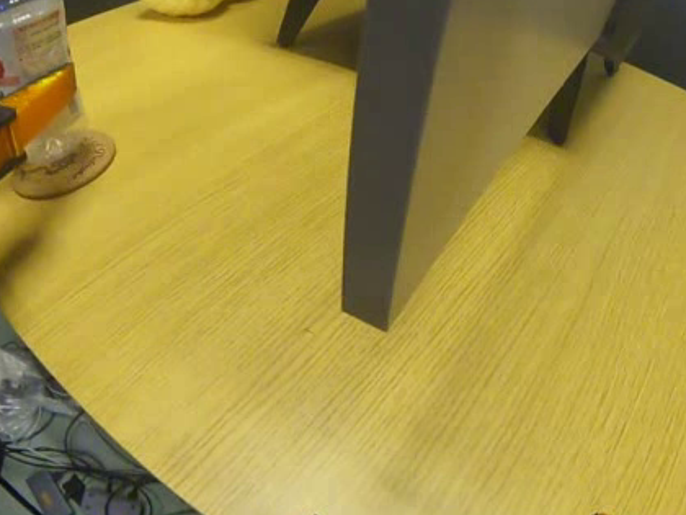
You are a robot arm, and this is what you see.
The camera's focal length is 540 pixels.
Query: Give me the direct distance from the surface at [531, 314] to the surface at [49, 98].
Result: Somewhere around 34 centimetres.
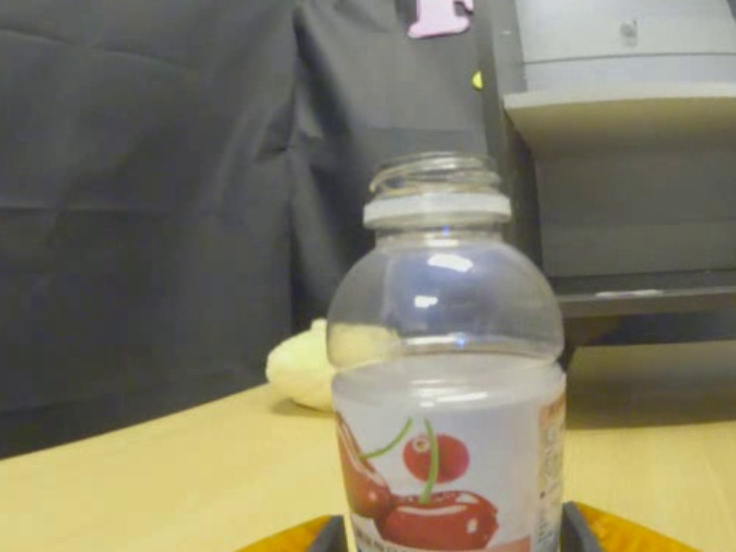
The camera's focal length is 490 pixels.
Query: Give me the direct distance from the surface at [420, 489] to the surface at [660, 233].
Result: Somewhere around 58 centimetres.
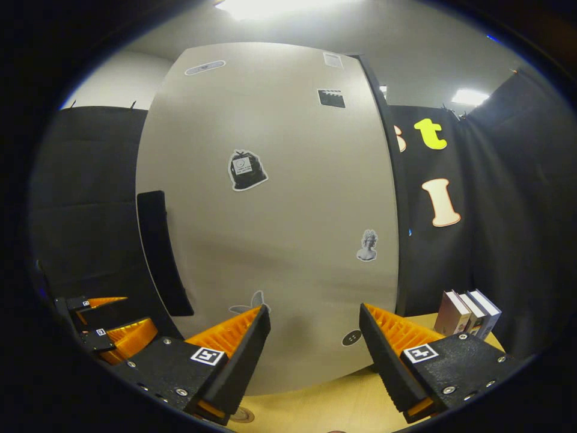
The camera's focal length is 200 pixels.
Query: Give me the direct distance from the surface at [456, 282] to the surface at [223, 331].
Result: Somewhere around 106 centimetres.
